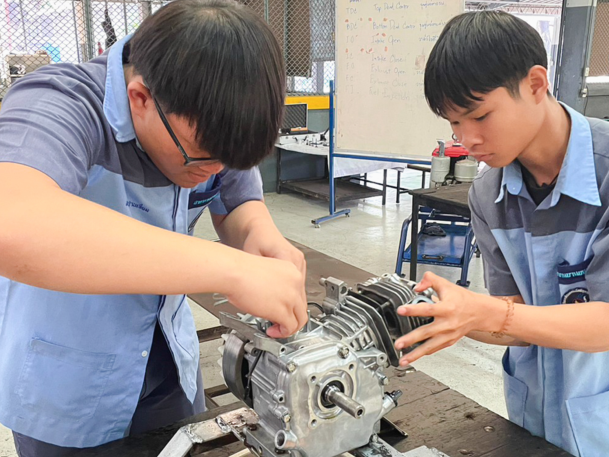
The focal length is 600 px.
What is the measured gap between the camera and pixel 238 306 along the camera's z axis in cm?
80

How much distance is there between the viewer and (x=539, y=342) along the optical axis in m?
1.06

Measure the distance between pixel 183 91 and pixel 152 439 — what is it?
0.70 meters

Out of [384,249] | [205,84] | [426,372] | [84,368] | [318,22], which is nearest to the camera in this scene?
[205,84]

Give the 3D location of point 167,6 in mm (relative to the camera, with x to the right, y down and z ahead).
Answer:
(-193, -312, 844)

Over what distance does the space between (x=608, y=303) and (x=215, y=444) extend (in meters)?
0.74

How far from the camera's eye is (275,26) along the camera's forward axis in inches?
232

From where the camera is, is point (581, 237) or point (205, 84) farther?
point (581, 237)

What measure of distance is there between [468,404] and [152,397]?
67 centimetres

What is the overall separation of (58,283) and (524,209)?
878 mm

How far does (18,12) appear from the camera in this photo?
516cm

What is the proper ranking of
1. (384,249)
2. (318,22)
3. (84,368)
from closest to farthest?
(84,368) → (384,249) → (318,22)

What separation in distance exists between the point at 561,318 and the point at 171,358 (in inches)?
28.2

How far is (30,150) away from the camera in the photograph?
0.75 metres

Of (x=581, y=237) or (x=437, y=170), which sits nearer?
(x=581, y=237)

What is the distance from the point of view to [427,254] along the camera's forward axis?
12.8 feet

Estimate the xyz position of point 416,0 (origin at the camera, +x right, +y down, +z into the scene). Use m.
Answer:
(0.79, -1.61, 4.25)

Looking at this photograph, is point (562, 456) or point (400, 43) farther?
point (400, 43)

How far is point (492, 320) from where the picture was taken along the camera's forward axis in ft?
3.39

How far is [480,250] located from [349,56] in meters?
3.65

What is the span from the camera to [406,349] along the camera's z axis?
3.26ft

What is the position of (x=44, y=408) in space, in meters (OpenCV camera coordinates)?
(-0.45, 0.31, 1.03)

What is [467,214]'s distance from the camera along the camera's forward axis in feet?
10.7
